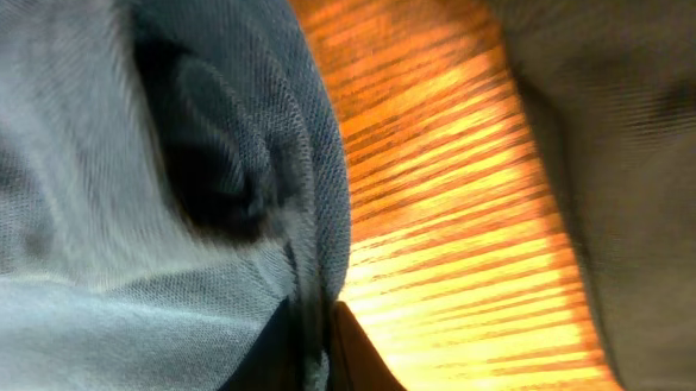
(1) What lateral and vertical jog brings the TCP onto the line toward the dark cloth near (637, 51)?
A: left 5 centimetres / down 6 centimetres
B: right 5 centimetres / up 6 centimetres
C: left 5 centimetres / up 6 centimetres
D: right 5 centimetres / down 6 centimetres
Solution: B
